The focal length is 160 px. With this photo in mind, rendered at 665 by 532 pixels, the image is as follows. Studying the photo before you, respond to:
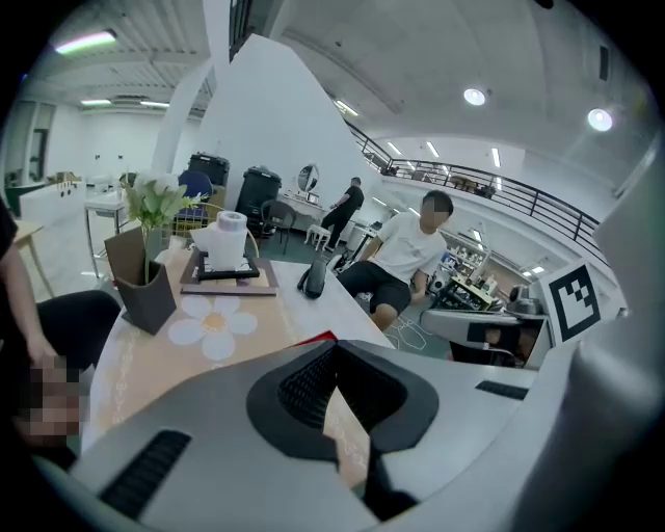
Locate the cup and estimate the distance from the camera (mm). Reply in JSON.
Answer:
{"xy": [231, 240], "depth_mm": 315}

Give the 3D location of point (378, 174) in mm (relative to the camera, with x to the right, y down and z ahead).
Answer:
(1533, -3112, 4827)

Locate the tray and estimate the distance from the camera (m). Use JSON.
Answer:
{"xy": [227, 283], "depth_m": 0.324}

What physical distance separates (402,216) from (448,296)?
2.389 meters

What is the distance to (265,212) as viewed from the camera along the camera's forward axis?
211.0cm

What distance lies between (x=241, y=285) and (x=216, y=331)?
0.126 m

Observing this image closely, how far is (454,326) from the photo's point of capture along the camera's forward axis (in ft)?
0.354

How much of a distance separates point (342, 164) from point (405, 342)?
3.496 metres

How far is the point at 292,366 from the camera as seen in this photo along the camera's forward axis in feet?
0.231

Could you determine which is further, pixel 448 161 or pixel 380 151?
pixel 380 151

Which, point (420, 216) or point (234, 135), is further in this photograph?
point (234, 135)

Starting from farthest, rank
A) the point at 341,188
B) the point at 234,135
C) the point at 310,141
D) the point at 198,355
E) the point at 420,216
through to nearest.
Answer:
1. the point at 341,188
2. the point at 310,141
3. the point at 234,135
4. the point at 420,216
5. the point at 198,355

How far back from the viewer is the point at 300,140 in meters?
2.406

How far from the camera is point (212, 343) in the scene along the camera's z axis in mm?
219

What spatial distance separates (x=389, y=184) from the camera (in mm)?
4790

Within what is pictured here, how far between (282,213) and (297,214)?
2.459ft

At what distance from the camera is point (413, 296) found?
987mm

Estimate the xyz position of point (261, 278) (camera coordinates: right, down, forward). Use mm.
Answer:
(-192, 38, 392)

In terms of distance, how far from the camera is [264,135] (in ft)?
6.696
